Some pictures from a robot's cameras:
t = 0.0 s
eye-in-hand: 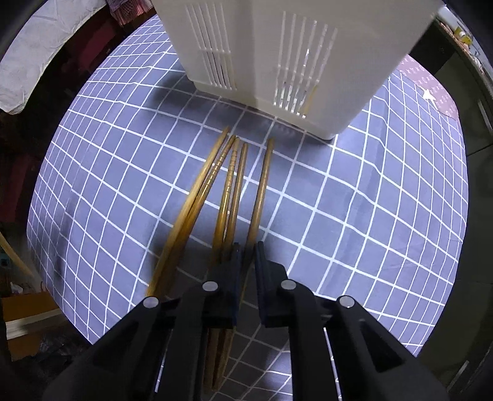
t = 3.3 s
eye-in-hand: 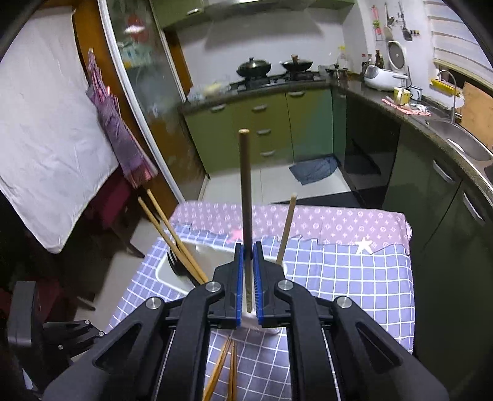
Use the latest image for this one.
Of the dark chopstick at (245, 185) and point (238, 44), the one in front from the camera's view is the dark chopstick at (245, 185).
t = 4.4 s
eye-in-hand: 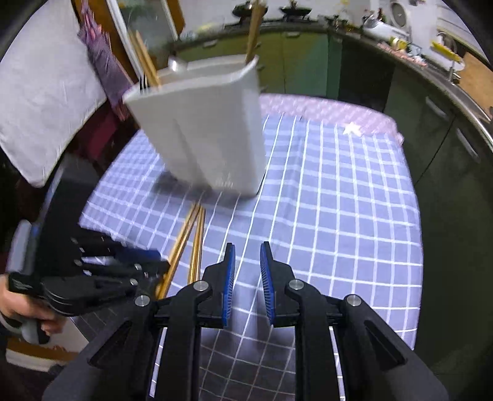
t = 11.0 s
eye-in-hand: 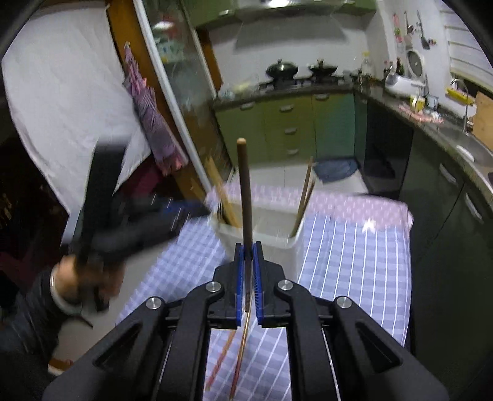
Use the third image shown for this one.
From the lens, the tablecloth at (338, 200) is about 0.22 m away.
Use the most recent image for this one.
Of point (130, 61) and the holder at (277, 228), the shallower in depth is the holder at (277, 228).
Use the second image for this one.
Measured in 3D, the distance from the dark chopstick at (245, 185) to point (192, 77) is 2.13 m.
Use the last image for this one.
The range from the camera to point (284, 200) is 0.52 m.
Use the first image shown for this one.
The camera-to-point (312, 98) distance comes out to 0.10 m.
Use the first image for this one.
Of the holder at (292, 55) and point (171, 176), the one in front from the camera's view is the holder at (292, 55).
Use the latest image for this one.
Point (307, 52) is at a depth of 1.44 m.
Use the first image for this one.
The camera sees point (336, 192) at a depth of 0.13 m.
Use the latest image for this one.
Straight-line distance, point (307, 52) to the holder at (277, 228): 2.08 m.
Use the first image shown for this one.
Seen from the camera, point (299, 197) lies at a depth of 0.13 m.
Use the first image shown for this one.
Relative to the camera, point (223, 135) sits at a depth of 0.14 m.
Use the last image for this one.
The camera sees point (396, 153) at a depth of 0.81 m.
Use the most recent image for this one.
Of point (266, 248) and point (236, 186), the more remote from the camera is point (236, 186).
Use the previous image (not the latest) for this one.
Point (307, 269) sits 0.19 m from the camera.
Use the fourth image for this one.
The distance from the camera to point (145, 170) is 1.33 m.
